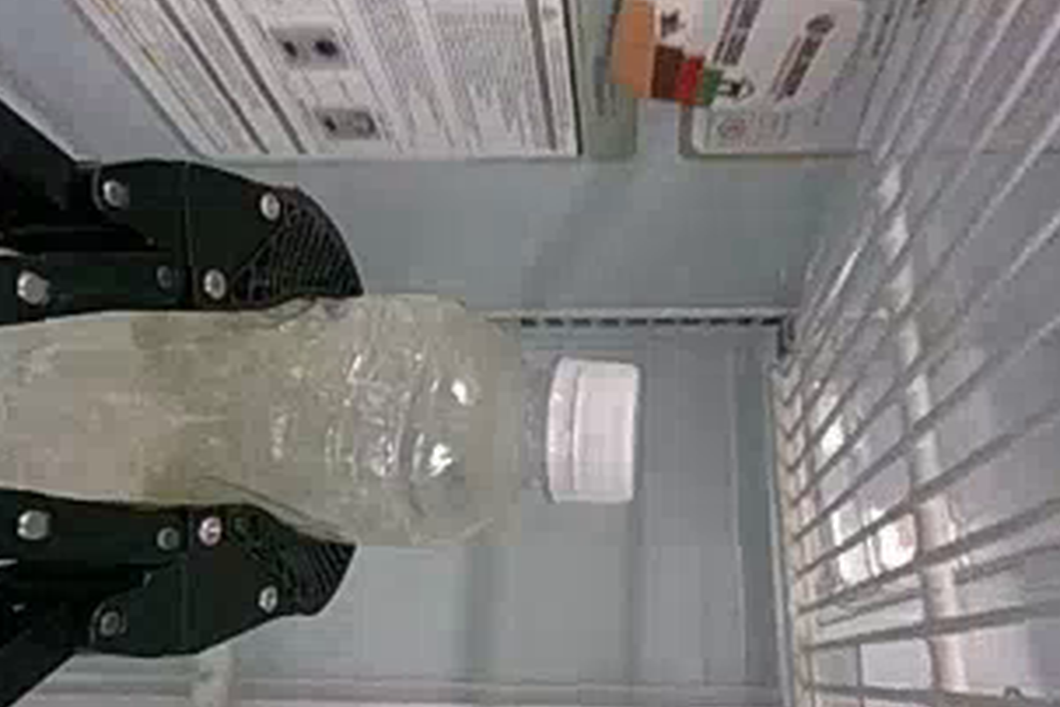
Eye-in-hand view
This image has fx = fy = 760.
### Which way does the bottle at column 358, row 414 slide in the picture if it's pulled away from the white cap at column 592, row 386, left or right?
Left.

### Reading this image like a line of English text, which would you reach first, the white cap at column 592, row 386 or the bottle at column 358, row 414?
The bottle.

